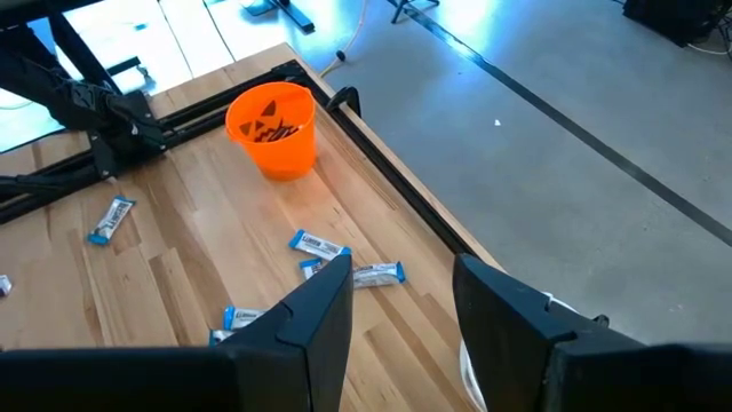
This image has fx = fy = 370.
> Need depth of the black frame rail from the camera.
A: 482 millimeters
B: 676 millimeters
B
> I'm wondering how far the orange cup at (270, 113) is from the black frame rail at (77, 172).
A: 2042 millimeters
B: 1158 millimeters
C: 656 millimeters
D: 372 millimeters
D
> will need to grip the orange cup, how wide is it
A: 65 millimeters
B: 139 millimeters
B
